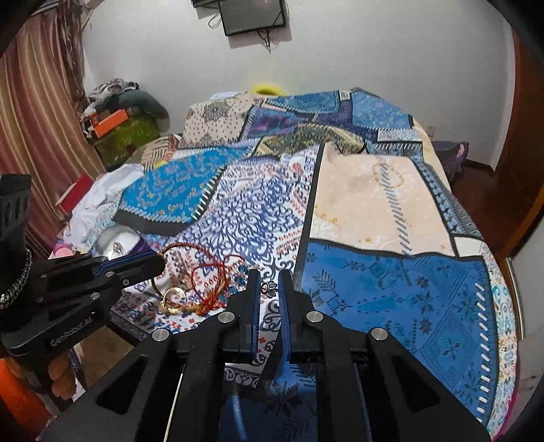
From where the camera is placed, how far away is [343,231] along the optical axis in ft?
0.626

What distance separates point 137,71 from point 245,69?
3.231ft

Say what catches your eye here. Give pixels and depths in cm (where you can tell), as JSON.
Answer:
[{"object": "gold ring", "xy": [172, 299]}, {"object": "tiny dark earring", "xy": [269, 288], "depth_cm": 15.5}]

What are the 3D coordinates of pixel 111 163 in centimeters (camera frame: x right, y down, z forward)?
(-132.0, -52.8, 139.7)

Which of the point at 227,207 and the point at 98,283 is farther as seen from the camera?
the point at 227,207

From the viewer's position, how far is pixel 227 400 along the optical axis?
0.082m

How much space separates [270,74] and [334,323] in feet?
4.951

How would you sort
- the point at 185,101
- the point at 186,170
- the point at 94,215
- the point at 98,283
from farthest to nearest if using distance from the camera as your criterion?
the point at 185,101 > the point at 94,215 > the point at 186,170 > the point at 98,283

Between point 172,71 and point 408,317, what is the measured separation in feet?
6.048

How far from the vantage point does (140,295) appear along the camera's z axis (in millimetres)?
167

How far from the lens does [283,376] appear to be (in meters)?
0.093

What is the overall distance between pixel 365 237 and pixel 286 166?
12.8cm

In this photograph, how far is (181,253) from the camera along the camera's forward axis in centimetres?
19.4

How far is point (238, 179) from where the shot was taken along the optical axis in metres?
0.322

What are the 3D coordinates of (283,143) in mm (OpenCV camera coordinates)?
(38, -173, 424)

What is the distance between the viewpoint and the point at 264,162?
33.2cm

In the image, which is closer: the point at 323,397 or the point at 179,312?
the point at 323,397

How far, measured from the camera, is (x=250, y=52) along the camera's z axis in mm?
1041
